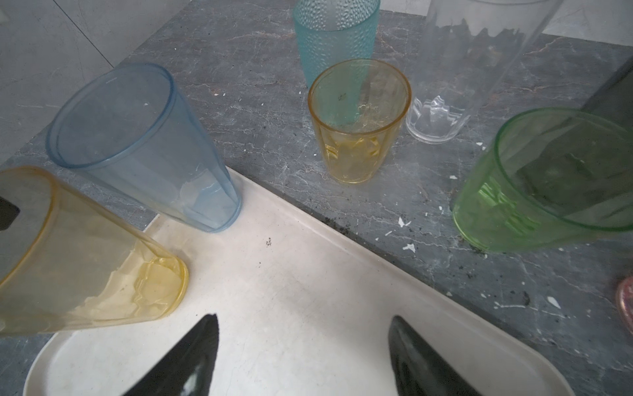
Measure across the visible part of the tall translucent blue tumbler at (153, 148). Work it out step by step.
Real size: about 7.1 cm
Opposite edges: (131, 197), (180, 92)
Size in pixels = sqrt((180 - 131)^2 + (197 - 92)^2) = 116 px
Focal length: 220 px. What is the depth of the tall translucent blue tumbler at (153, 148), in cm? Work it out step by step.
Distance from the camera = focal length * real size / size in pixels = 220 * 7.1 / 116 = 13.5 cm
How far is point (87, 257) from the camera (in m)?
0.132
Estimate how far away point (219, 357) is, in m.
0.196
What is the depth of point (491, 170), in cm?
14.6
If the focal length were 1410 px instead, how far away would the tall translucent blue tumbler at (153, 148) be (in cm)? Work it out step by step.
Distance from the camera = focal length * real size / size in pixels = 1410 * 7.1 / 116 = 86.3 cm
